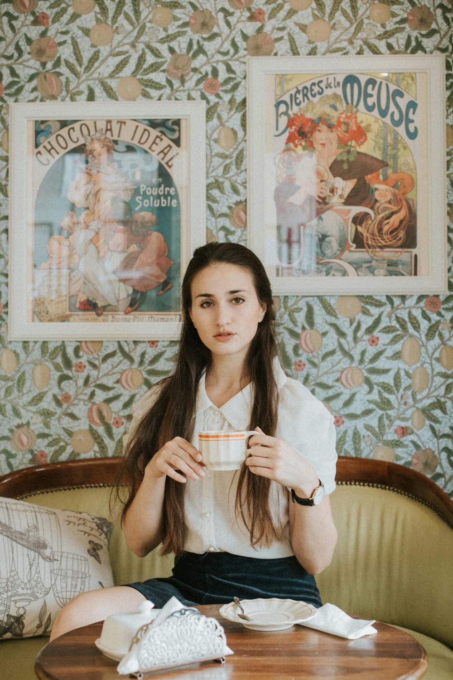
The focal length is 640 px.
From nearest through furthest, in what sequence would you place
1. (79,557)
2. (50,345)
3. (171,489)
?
(171,489) → (79,557) → (50,345)

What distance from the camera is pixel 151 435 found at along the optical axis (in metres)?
1.80

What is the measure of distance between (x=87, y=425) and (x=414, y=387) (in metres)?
1.20

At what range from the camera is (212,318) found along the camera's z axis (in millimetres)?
1729

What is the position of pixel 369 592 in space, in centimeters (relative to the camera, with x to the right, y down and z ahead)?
(46, 80, 203)

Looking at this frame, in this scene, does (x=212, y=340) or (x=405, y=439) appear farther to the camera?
(x=405, y=439)

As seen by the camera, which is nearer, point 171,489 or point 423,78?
point 171,489

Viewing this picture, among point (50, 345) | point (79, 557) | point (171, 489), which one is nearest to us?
point (171, 489)

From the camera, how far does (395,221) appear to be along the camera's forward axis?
2303 millimetres

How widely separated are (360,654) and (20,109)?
6.93 feet

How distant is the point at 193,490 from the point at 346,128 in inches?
56.3

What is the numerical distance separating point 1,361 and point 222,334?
1.05 m

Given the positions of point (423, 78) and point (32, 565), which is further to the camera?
point (423, 78)

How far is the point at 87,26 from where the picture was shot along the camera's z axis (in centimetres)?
235

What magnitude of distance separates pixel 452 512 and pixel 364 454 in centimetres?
43

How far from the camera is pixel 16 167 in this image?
92.5 inches

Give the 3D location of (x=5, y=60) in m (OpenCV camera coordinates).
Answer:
(-0.82, -1.03, 2.36)

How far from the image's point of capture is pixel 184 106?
2.31 meters

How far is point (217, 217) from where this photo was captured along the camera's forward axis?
2.33 metres

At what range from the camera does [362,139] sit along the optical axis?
7.59 ft

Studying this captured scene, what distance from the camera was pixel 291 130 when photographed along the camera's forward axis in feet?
7.61

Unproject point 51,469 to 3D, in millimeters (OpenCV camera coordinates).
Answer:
(-614, 455, 2240)

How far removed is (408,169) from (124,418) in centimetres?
138
